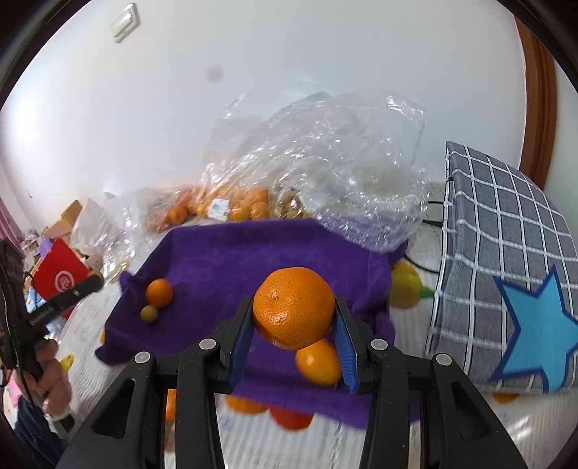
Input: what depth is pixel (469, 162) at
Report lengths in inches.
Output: 8.9 in
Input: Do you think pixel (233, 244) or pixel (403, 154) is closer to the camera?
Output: pixel (403, 154)
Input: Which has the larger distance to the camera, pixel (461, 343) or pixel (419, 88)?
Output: pixel (419, 88)
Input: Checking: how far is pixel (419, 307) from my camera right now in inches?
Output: 7.7 in
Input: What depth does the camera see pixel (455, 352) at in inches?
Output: 5.1 in
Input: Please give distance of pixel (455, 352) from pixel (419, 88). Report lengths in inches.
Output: 15.1 in
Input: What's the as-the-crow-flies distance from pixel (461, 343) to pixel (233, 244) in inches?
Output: 12.0 in
